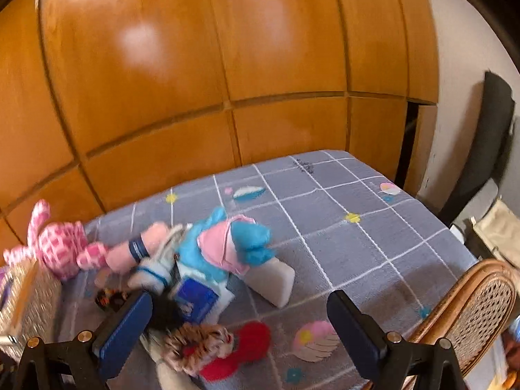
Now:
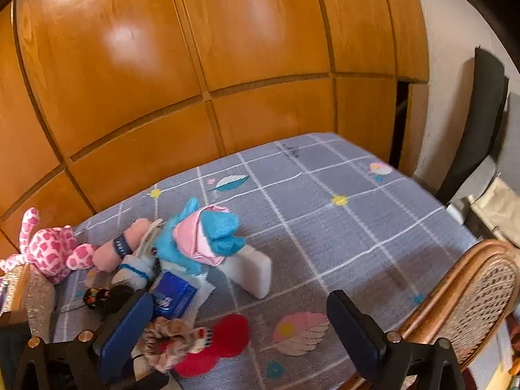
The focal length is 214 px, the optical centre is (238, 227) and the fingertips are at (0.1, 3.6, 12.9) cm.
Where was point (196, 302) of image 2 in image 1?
[217, 308]
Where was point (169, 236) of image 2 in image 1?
[194, 243]
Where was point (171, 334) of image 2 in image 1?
[198, 339]
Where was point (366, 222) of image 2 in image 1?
[377, 239]
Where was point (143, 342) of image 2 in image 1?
[167, 348]
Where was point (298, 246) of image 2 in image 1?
[314, 259]
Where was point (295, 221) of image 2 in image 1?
[311, 235]
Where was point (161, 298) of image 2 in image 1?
[183, 304]
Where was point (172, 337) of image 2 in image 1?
[197, 343]
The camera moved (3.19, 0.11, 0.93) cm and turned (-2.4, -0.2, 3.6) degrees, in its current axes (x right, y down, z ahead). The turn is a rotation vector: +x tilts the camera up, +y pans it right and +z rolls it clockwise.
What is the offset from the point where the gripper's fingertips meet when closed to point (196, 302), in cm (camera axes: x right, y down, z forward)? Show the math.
In image 1: (217, 308)
Lens distortion: small
Corrected for the turn = (217, 308) rotated by (2.4, 0.2, -3.6) degrees = (223, 299)
Shift in x = 223 − 196 = 27 px
Pixels from centre = 223 − 238 = -15 px
Depth = (focal length × move right − pixels from centre × move ahead) ÷ shift = (214 × 3.19 − (-15) × 0.93) ÷ 27 = (682.66 − (-13.95)) ÷ 27 = 696.61 ÷ 27 = 25.8 cm
Right of the camera ≈ -5.4 cm
Down from the camera ≈ 9.5 cm
From the fingertips = (right, down, depth) − fingertips = (-5.4, 9.5, 25.8) − (0.1, 3.6, 12.9) = (-5.5, 5.9, 12.9) cm
If I closed now, would that point be between the fingertips? no
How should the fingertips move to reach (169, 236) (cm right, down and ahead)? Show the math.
In image 1: (194, 243)
Lens distortion: small
Corrected for the turn = (194, 243) rotated by (2.4, 0.2, -3.6) degrees = (196, 237)
Shift in x = 196 − 169 = 27 px
Pixels from centre = 196 − 238 = -42 px
Depth = (focal length × move right − pixels from centre × move ahead) ÷ shift = (214 × 3.19 − (-42) × 0.93) ÷ 27 = (682.66 − (-39.06)) ÷ 27 = 721.72 ÷ 27 = 26.7 cm
Right of the camera ≈ -9.0 cm
Down from the camera ≈ 1.2 cm
From the fingertips = (right, down, depth) − fingertips = (-9.0, 1.2, 26.7) − (0.1, 3.6, 12.9) = (-9.1, -2.4, 13.8) cm
If I closed now, would that point be between the fingertips? no
